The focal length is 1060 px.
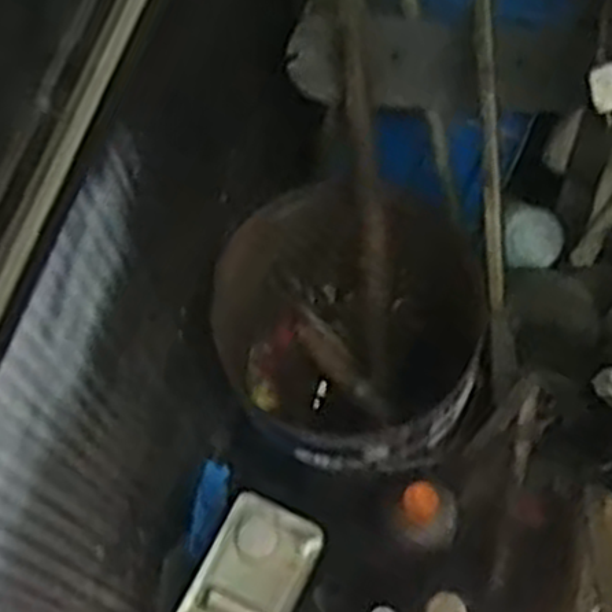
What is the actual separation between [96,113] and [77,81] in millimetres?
24

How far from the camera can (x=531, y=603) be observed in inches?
47.06

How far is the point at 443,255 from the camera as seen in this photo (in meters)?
1.15

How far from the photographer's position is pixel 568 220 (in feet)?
4.10

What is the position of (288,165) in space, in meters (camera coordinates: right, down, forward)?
(-0.018, -0.157, 1.187)

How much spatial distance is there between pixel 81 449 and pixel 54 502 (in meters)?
0.05

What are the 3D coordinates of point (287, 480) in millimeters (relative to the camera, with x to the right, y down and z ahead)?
(-22, 213, 1285)

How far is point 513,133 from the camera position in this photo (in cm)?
118.5

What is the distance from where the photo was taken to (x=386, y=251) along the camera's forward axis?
1.16 meters

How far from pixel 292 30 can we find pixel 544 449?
534 mm

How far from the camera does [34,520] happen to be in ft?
2.66

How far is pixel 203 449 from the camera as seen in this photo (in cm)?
131.6

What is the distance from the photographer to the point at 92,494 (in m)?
0.91

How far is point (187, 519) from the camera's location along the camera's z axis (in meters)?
1.26

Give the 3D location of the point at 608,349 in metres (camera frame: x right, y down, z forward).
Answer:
(0.367, 0.052, 1.265)
